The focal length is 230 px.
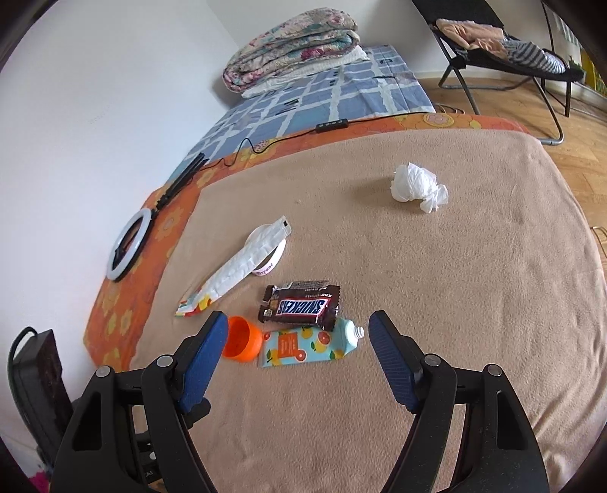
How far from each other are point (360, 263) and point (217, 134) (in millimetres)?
850

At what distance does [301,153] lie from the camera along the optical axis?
36.2 centimetres

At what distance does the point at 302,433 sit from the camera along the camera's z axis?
154 mm

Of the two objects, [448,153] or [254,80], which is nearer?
[448,153]

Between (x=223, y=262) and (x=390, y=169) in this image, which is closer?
(x=390, y=169)

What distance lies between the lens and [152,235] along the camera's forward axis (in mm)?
517

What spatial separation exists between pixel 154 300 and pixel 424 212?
0.422 m

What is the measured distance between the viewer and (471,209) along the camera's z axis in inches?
7.78

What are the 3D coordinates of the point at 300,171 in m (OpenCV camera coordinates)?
(0.002, -0.124, 0.345)

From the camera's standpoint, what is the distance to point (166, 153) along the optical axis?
824mm

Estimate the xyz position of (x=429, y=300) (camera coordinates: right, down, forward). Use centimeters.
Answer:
(11.2, 4.1, 17.5)

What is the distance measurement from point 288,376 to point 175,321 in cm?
19.4

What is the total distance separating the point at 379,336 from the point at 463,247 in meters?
0.153

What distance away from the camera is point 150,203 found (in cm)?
69.4

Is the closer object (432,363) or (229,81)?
(432,363)

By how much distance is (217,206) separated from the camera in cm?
40.0

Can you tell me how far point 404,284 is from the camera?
0.633 ft
